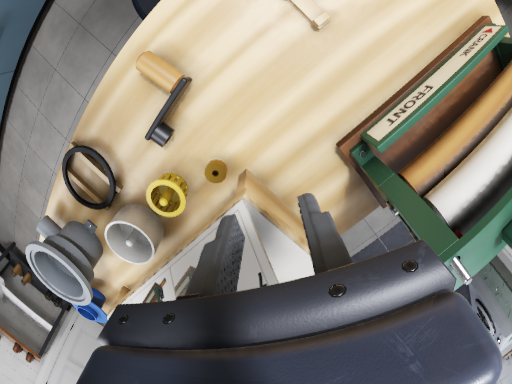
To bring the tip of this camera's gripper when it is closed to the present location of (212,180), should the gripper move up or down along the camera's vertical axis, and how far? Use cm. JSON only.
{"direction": "up", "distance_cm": 3.2}

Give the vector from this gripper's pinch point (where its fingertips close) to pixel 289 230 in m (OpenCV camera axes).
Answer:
(0.030, 0.029, 0.124)

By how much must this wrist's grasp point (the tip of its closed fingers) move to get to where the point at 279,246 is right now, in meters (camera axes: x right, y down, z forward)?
(0.019, 0.049, 0.128)

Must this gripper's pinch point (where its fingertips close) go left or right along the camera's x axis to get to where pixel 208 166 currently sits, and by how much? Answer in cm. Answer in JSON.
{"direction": "left", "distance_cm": 7.0}

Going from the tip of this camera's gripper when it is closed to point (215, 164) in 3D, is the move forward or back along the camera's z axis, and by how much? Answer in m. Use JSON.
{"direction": "forward", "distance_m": 0.149}

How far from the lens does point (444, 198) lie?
165 mm

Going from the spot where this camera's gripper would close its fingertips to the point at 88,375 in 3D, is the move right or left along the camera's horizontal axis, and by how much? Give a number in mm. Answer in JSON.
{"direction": "left", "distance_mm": 59}

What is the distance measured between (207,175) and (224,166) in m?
0.026

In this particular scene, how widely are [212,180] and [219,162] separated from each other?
26 mm

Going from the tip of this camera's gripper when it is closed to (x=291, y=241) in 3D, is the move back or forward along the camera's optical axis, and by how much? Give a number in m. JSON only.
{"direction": "forward", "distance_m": 0.124}

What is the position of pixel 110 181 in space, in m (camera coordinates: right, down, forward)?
(-0.220, -0.016, 0.317)

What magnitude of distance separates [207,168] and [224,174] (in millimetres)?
24

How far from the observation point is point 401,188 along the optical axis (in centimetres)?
21.1

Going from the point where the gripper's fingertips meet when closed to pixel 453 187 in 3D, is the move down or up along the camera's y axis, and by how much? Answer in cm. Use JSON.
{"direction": "up", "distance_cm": 2.1}

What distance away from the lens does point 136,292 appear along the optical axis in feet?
1.094

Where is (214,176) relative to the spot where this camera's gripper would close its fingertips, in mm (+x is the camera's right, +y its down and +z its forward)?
(-64, -37, 157)

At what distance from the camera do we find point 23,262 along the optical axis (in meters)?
1.561

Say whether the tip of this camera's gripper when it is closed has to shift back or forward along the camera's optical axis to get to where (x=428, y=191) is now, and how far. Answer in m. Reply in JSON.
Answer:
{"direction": "forward", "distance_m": 0.047}

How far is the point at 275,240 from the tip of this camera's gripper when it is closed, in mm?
131

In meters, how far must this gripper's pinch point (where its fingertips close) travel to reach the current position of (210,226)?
0.129
